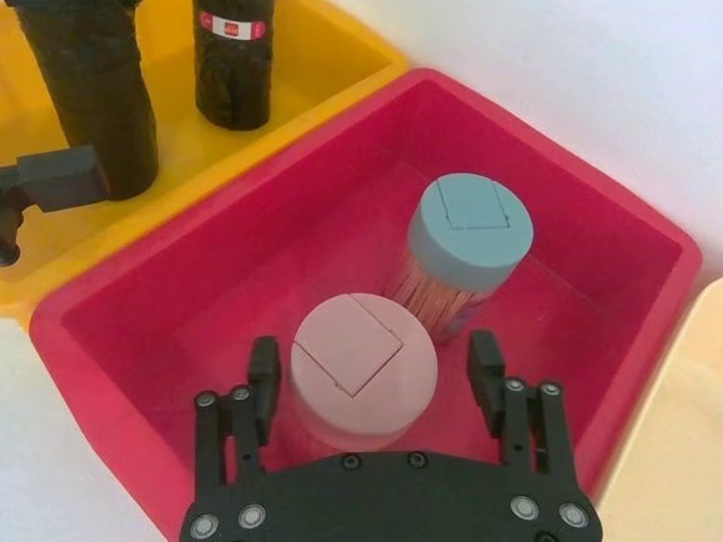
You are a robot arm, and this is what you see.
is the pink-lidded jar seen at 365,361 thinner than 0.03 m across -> nope
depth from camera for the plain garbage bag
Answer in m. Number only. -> 0.203
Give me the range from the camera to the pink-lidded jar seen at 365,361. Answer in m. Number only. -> 0.158
